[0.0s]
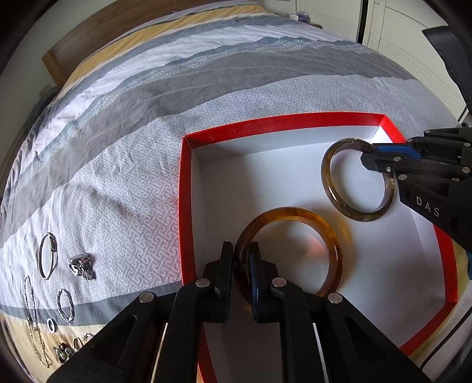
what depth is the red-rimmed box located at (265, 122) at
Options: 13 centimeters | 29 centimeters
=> 13 centimeters
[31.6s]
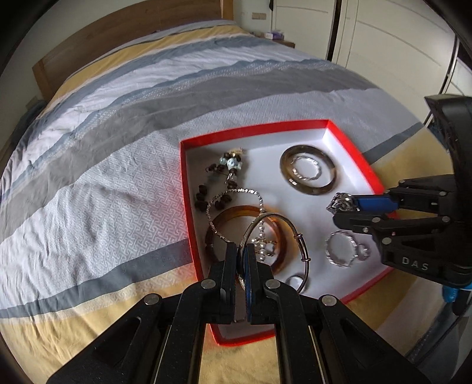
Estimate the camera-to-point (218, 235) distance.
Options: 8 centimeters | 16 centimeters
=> 16 centimeters
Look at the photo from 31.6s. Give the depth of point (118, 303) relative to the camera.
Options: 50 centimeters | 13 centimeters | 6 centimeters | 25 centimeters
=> 13 centimeters
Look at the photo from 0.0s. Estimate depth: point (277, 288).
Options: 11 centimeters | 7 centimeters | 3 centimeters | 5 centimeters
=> 7 centimeters
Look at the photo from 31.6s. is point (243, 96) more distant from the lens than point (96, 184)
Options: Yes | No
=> Yes
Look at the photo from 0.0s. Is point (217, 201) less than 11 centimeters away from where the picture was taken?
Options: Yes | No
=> No
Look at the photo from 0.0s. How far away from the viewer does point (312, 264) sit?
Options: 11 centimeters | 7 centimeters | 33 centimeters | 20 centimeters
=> 11 centimeters
